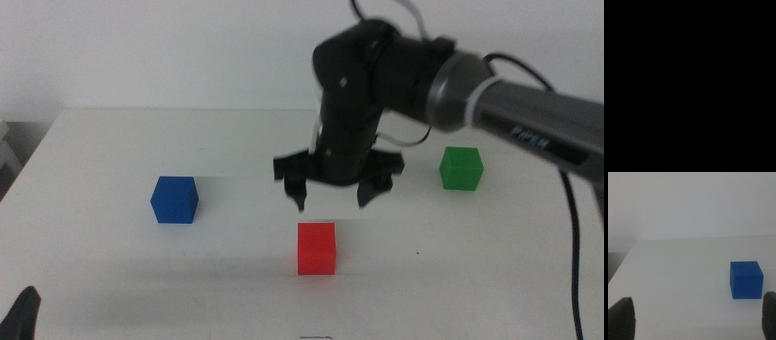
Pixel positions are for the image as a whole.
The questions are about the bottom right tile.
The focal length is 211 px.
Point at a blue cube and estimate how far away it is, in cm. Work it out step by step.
Position in the image: (746, 280)
Endpoints: (746, 261), (746, 298)
Size in the image = 298 - 261 = 37 px
Actual size ≈ 7.0 cm
Depth = focal length * actual size / size in the image = 211 * 7.0 / 37 = 39.9 cm
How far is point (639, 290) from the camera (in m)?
0.430
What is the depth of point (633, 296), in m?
0.414
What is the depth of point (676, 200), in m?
0.599
